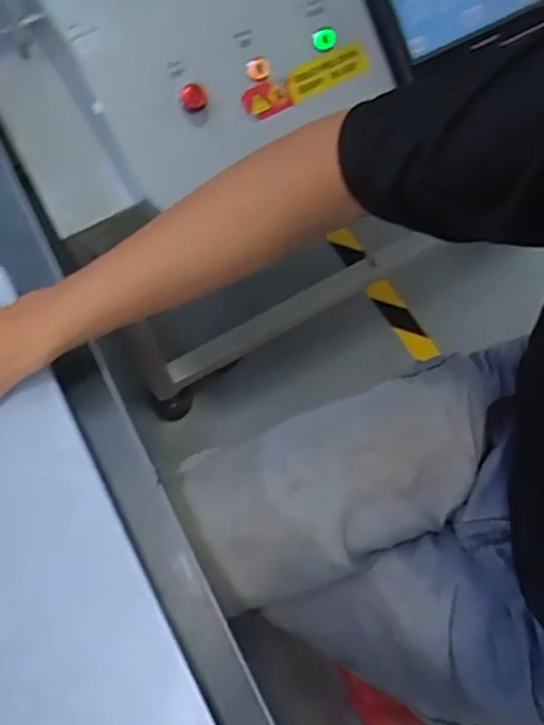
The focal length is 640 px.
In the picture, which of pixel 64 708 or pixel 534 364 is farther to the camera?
pixel 534 364

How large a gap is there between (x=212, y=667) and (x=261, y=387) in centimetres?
86.0

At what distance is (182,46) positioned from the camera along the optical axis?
1.785 ft

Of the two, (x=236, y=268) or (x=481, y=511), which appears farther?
(x=481, y=511)

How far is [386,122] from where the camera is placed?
0.359 m

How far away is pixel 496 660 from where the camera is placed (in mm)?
535

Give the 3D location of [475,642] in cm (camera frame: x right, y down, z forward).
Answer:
(16.3, 22.3, 54.3)

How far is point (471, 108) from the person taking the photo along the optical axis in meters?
0.320

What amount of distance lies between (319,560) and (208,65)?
43.3 cm

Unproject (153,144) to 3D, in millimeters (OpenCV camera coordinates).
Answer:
(-109, -201, 573)

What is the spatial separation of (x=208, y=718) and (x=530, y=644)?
10.45 inches

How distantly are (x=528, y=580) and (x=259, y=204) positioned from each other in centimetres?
40.2

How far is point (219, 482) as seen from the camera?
52.4 cm

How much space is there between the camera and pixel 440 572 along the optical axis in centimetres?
54.8

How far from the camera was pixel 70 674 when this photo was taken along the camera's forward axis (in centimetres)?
37.6

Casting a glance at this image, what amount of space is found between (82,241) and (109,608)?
14.76 inches

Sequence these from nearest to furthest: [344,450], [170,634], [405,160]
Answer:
[405,160], [170,634], [344,450]

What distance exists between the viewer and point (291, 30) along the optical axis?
57.0cm

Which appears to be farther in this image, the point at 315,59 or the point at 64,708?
the point at 315,59

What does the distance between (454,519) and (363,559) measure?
0.086 metres

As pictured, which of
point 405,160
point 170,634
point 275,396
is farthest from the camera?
point 275,396

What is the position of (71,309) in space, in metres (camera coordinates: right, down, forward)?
(-0.127, -0.034, 0.399)

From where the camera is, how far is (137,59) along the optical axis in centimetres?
54.0
